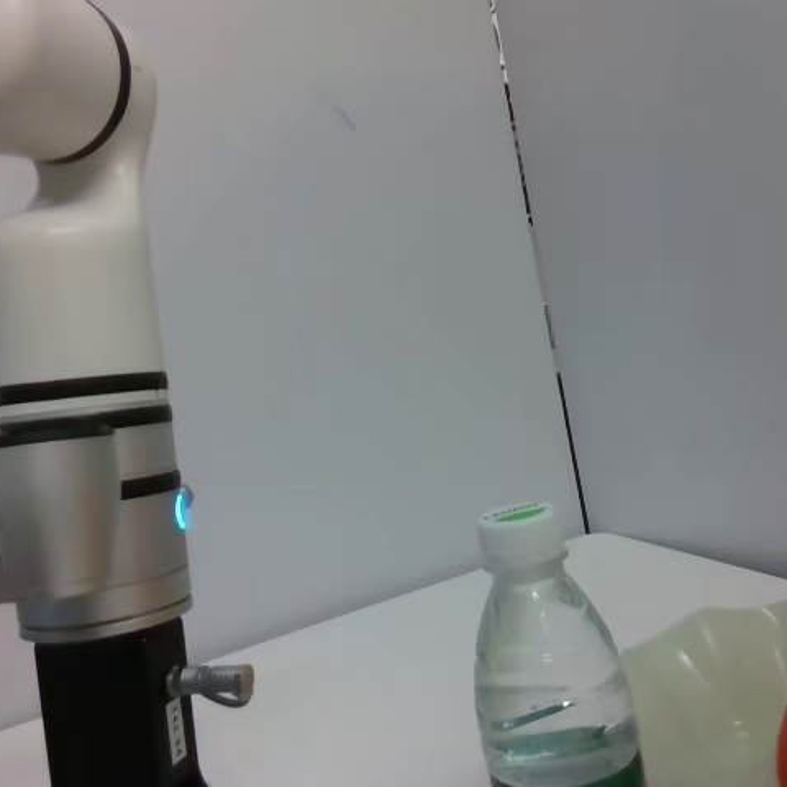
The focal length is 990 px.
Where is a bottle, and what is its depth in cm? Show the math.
Location: (550, 656)
Endpoints: (476, 660), (611, 641)
Size in pixels = √((611 − 476)² + (660 − 641)²) = 136 px
Real size ≈ 5.1 cm
Distance = focal length × real size / size in pixels = 990 × 5.1 / 136 = 37.1 cm
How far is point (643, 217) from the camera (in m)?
0.801
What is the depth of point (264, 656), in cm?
79.7
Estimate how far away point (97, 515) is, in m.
0.364
